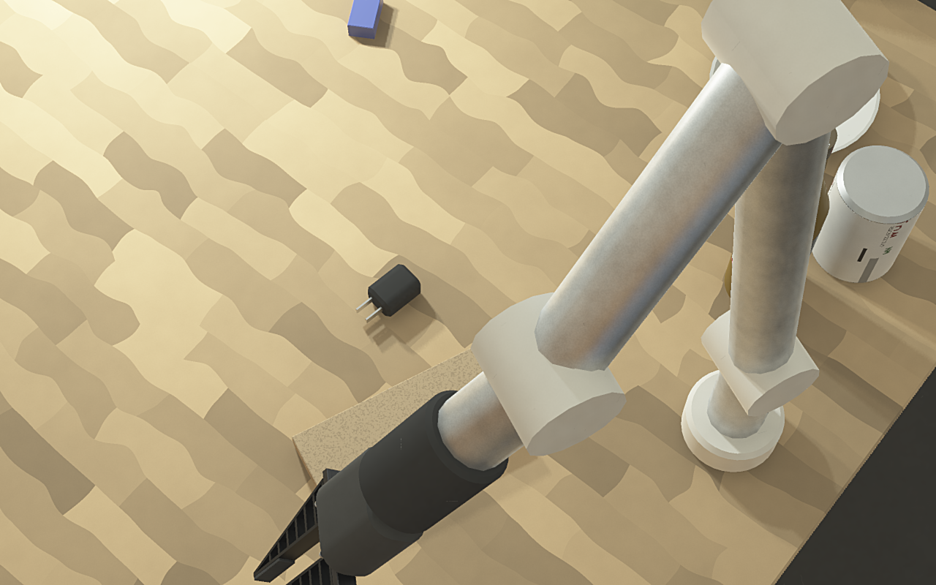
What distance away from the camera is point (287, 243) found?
4.064 ft

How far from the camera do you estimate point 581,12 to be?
4.439 ft

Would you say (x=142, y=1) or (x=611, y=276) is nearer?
(x=611, y=276)

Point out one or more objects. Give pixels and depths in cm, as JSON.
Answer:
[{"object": "can", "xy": [870, 213], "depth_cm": 112.2}]

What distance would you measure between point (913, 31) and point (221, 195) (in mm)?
668

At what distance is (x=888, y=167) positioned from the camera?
44.96 inches

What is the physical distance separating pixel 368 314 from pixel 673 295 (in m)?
0.262

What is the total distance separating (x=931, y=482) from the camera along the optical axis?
193.6 centimetres

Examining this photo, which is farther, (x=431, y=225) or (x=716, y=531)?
(x=431, y=225)

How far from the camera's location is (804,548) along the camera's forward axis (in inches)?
74.57

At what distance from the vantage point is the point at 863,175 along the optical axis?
1138 millimetres

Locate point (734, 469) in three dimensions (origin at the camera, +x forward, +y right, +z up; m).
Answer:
(1.129, 0.213, -0.141)

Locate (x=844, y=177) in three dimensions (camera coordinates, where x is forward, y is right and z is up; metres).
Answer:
(1.138, 0.303, 0.093)

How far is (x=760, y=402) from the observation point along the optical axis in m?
1.010

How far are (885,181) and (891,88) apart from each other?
0.687ft

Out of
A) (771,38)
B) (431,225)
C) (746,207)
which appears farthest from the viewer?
(431,225)

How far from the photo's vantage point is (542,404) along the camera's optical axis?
72.4 centimetres

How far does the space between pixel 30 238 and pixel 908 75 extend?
0.815m
